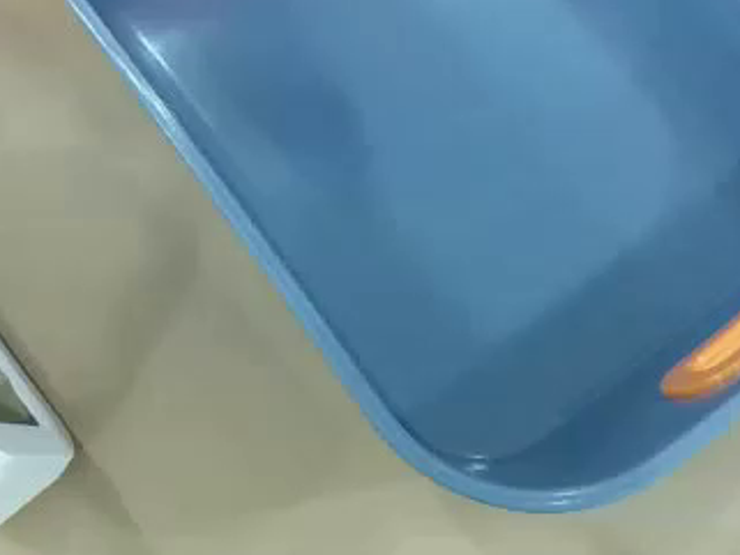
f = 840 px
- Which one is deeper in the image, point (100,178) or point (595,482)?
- Point (100,178) is farther.
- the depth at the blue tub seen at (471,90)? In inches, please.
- The depth is 10.1 inches.
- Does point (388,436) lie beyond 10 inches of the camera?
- No.
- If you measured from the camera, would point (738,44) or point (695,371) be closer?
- It looks like point (695,371) is nearer.
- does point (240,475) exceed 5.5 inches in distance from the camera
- Yes.
